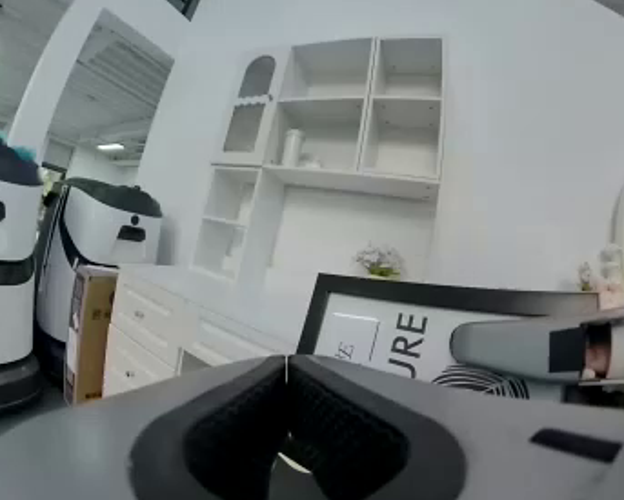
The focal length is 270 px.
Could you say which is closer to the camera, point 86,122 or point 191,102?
point 191,102

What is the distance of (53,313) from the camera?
99.7 cm

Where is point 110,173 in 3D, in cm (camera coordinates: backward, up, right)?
(-495.3, 163.5, -442.0)

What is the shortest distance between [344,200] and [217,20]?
1.974 m

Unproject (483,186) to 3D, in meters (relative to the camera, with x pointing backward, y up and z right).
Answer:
(-0.958, 0.232, 0.658)

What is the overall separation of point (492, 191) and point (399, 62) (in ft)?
2.279

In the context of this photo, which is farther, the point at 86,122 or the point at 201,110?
the point at 86,122

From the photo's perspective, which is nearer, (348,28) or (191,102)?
(348,28)

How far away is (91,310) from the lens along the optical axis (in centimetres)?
87.2

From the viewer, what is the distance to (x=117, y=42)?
186.8cm

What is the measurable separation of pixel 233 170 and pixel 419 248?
86.2 cm

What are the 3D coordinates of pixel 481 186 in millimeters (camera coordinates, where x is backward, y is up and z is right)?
(-960, 232, 651)

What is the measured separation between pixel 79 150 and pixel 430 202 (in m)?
7.776

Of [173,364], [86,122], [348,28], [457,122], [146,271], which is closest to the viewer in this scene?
[173,364]

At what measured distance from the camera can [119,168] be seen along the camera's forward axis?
4949 mm

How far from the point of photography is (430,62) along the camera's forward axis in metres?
1.017

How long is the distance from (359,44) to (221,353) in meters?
1.305

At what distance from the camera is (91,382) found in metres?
0.902

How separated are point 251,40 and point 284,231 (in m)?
1.388

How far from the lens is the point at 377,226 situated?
1.155 m

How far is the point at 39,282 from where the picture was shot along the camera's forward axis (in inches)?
41.41

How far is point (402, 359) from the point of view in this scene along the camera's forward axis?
195mm

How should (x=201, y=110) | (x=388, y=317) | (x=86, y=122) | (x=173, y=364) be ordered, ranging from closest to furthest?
(x=388, y=317) < (x=173, y=364) < (x=201, y=110) < (x=86, y=122)
